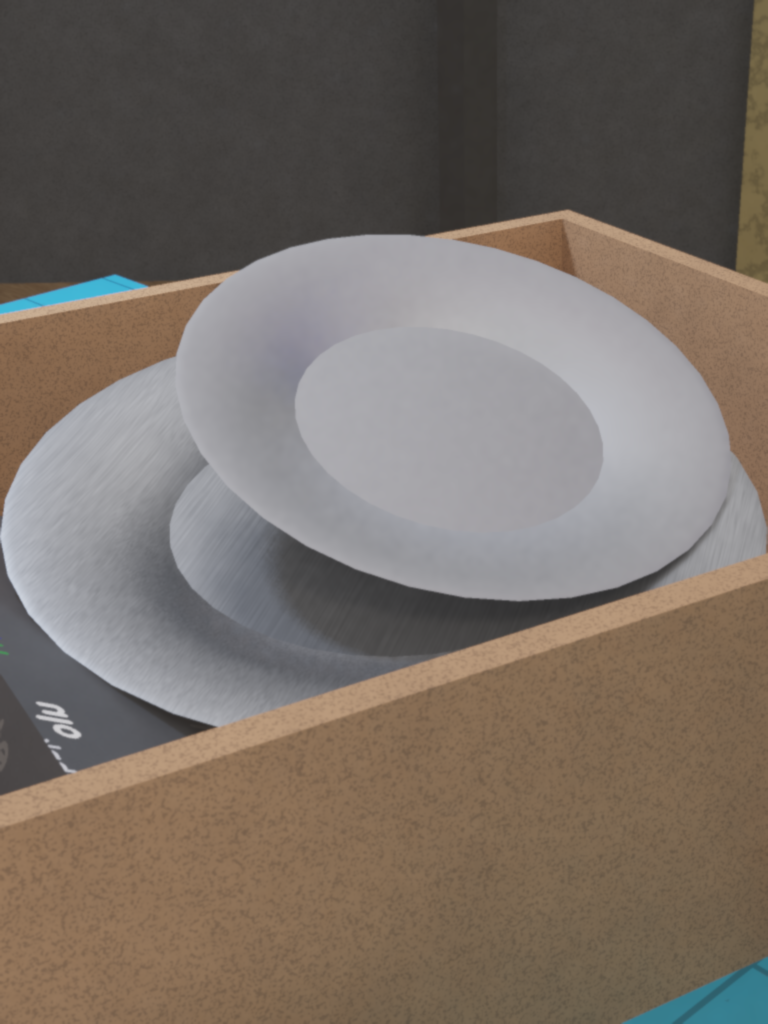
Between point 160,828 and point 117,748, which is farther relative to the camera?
point 117,748

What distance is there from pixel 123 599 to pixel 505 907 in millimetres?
147

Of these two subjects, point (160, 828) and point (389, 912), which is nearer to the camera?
point (160, 828)

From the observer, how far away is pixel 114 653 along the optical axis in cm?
43.1

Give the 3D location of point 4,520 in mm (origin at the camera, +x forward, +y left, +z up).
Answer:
(482, 115, -3)

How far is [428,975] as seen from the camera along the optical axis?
14.61 inches

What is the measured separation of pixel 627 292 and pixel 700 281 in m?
0.047

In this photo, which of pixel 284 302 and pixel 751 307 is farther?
pixel 751 307

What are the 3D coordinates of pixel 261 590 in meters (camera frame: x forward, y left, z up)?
(0.471, 0.036, -0.023)

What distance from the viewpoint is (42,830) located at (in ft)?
0.995

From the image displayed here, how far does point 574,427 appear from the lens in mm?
529

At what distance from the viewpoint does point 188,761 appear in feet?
1.038

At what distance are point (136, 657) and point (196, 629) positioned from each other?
23 millimetres

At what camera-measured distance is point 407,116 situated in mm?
3014

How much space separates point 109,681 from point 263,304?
16.5cm

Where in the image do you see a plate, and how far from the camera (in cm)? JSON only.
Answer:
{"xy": [453, 417], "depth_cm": 52.2}

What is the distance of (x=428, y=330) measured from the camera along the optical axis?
1.819ft

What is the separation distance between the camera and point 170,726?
0.410m
